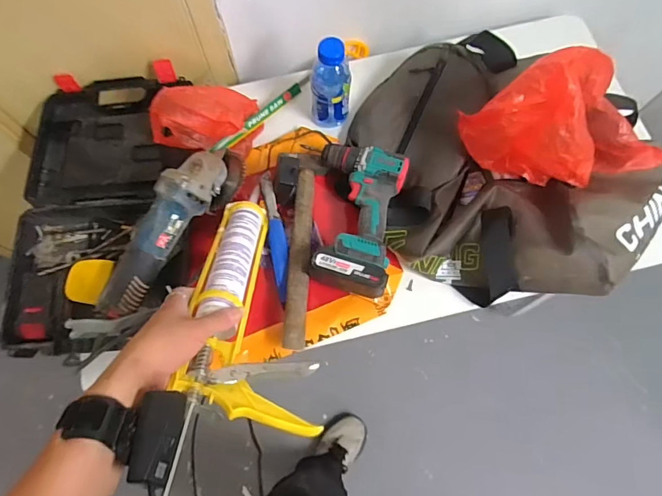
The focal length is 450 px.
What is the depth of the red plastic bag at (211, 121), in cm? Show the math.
Edges: (148, 114), (261, 130)
True span: about 18.9 cm
Span in the image = sqrt((261 - 148)^2 + (130 - 114)^2) = 114 px
Depth = focal length * true span / span in the image = 450 * 18.9 / 114 = 74.6 cm
